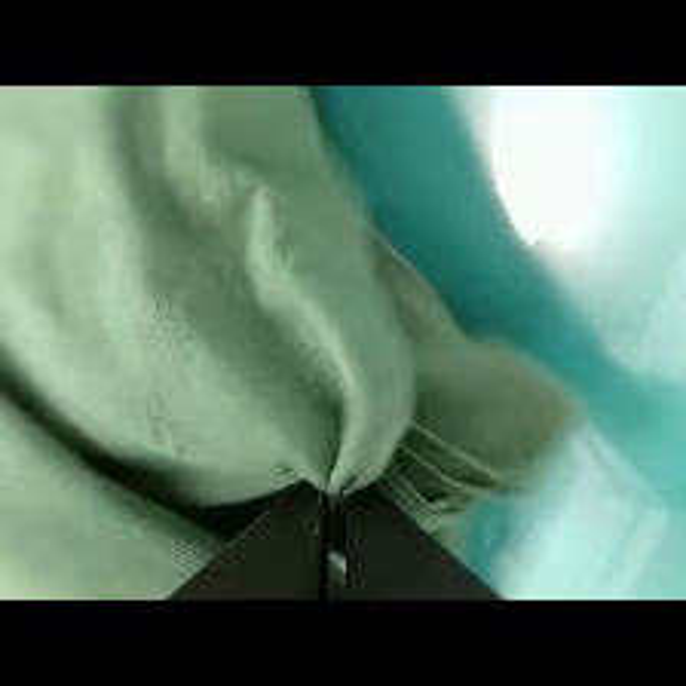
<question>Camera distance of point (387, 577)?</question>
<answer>11.1 cm</answer>
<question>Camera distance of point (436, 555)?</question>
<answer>11.7 cm</answer>
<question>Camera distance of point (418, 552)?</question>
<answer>11.9 cm</answer>
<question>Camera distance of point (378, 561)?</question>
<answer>11.6 cm</answer>
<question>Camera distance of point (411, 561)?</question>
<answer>11.5 cm</answer>
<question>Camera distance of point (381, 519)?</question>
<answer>13.4 cm</answer>
